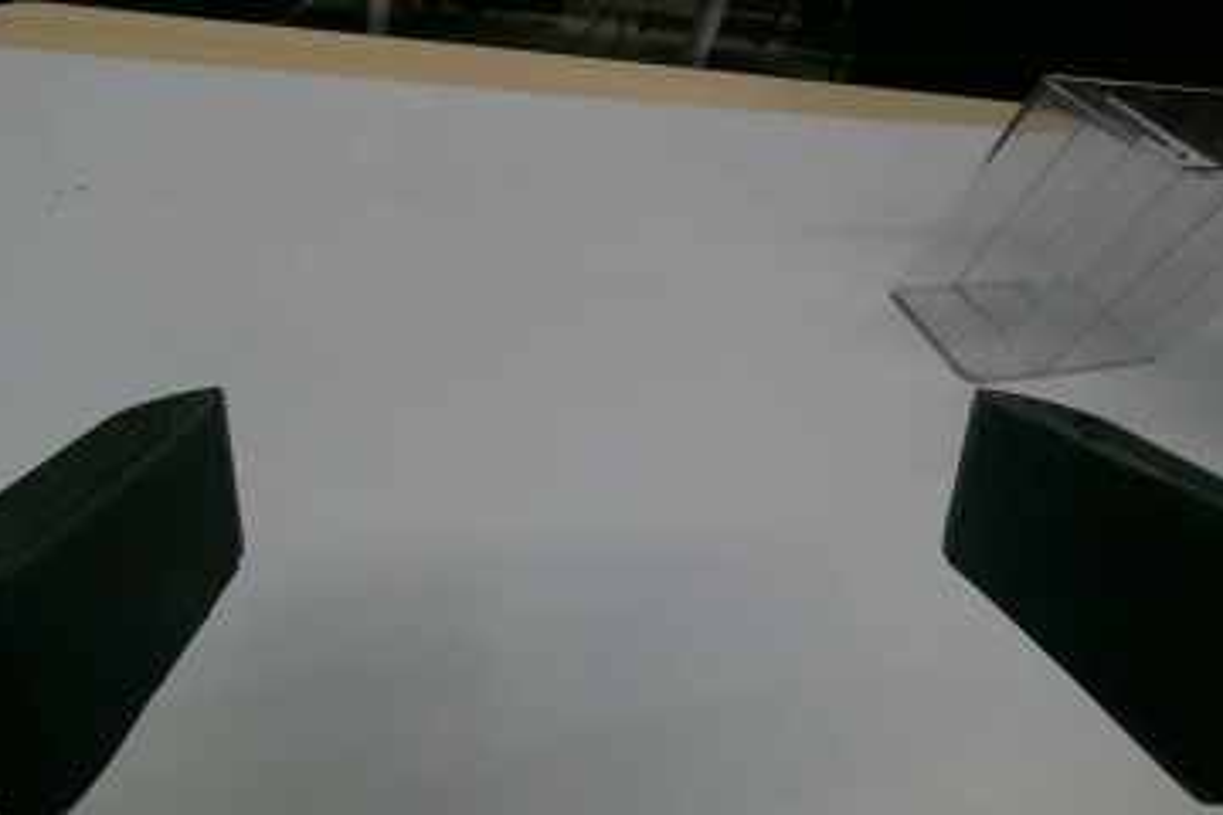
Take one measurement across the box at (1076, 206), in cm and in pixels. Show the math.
True span ≈ 12.0 cm
Edges: (1076, 79), (1076, 371)
Apparent span = 371 − 79 = 292 px
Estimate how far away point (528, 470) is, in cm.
22.7
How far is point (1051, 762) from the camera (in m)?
0.20
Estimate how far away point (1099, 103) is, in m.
0.28
